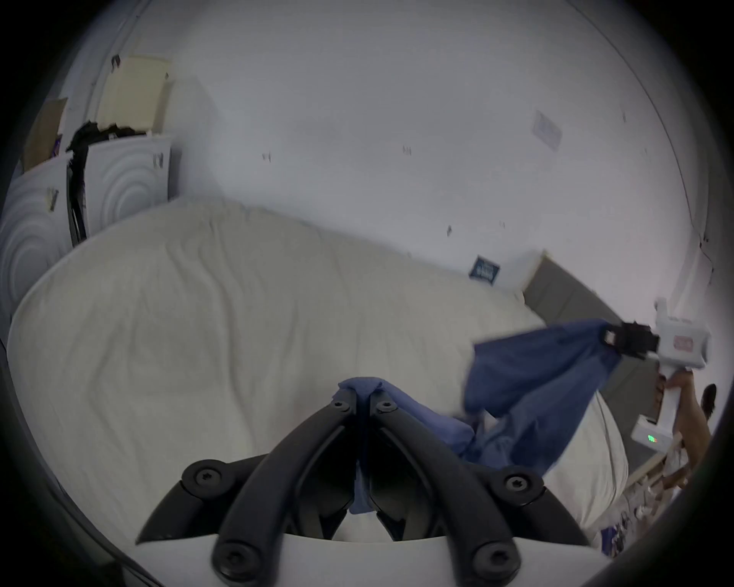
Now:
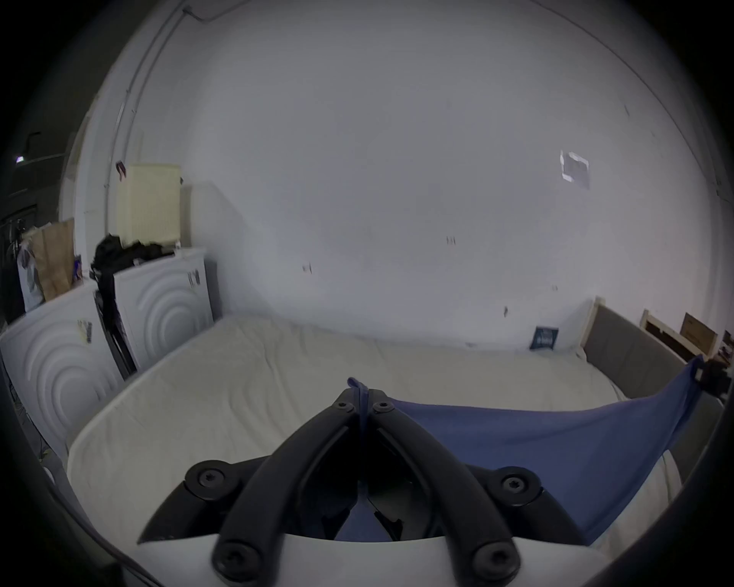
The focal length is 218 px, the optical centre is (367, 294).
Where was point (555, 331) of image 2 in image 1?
[496, 268]
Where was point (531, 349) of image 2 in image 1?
[471, 277]
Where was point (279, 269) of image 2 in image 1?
[240, 157]
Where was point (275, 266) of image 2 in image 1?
[238, 153]
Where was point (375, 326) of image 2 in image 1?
[321, 219]
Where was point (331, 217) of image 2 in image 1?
[301, 112]
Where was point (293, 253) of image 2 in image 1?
[257, 142]
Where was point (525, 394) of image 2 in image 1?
[456, 299]
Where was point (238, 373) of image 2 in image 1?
[180, 230]
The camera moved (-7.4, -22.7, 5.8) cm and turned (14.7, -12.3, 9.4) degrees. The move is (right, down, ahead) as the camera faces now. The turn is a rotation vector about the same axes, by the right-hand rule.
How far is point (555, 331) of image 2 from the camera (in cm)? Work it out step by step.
Match in image 1: (496, 268)
Lens distortion: too large to triangulate
Estimated depth ≈ 89.1 cm
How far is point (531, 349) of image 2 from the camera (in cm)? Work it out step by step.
Match in image 1: (471, 277)
Lens distortion: too large to triangulate
Estimated depth ≈ 93.5 cm
